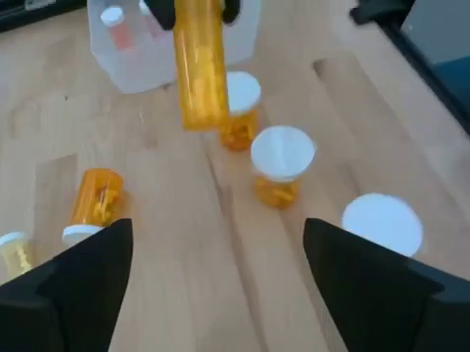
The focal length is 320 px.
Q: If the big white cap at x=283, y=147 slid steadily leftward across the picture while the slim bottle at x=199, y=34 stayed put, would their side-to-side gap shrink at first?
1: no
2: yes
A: 2
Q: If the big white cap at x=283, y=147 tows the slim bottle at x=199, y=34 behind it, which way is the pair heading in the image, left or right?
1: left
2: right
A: 2
